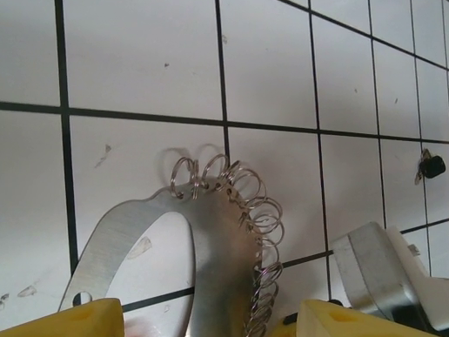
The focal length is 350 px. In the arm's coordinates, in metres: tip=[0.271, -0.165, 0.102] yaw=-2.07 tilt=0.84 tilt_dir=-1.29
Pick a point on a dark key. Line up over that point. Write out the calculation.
Dark key: pixel (432, 167)
Where the gripper would land: (91, 273)
Error right in the picture ≈ 0.387 m
Error up in the picture ≈ 0.084 m
Picture right, in the arm's axes = (cos(yaw), sin(yaw)) = (cos(-2.07), sin(-2.07)) = (-0.479, -0.878)
Picture up, in the arm's axes = (-sin(yaw), cos(yaw)) = (0.878, -0.479)
Move = error right × picture right + error up × picture up = 0.387 × (-0.479, -0.878) + 0.084 × (0.878, -0.479) = (-0.112, -0.380) m
New position = tip + move = (0.271, -0.165) + (-0.112, -0.380) = (0.159, -0.545) m
Distance to move = √((-0.112)² + (-0.380)²) = 0.396 m
Lined up to begin with (within 0.02 m)? 0.396 ≥ 0.02, so no
